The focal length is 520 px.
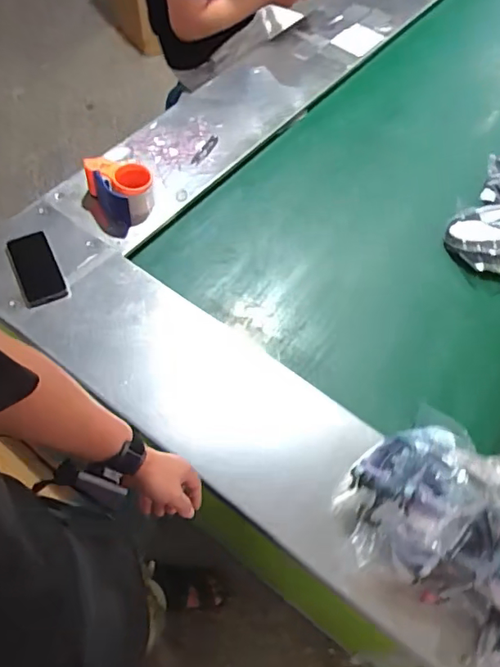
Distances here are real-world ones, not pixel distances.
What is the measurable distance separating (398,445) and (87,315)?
0.596m

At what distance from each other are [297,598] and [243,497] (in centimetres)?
71.6

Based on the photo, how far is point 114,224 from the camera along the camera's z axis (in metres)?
1.080

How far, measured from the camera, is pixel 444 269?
1.101 m

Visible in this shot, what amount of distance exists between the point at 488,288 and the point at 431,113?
571mm

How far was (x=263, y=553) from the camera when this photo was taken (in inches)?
55.00

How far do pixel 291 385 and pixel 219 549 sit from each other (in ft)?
2.315

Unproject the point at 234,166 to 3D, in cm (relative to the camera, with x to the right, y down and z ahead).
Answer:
(-3.5, -38.0, 119.3)

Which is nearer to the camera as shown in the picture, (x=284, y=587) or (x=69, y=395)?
(x=69, y=395)

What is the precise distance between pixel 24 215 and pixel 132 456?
2.285 ft

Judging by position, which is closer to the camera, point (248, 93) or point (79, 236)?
point (79, 236)

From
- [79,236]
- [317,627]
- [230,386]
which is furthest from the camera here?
[317,627]

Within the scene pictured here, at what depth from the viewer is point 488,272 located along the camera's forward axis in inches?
42.10

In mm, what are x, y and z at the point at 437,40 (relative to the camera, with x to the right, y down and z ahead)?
(550, -858, 1533)

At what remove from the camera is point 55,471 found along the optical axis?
0.624 m

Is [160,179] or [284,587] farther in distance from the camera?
[284,587]

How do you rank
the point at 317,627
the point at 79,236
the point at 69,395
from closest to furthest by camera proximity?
1. the point at 69,395
2. the point at 79,236
3. the point at 317,627

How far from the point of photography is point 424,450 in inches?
29.34

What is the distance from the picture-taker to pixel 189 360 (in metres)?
0.950

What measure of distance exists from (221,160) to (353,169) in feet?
1.043

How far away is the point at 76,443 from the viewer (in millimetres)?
601

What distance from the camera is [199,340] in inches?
38.25

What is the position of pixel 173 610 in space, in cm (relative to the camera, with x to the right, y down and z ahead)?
(-20.1, 72.3, 133.7)
